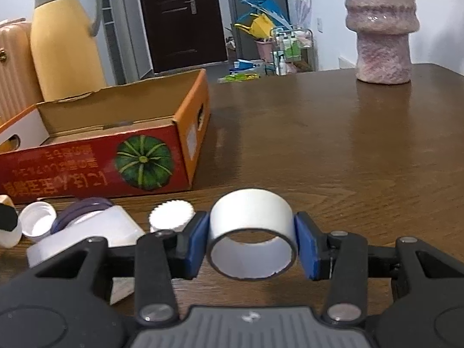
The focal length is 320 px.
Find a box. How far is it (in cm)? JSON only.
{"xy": [133, 138], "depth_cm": 27.5}
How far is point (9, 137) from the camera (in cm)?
40.2
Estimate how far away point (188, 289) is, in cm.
19.3
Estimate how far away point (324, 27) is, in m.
1.72
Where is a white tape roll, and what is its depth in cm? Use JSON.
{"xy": [250, 208], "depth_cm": 13.0}
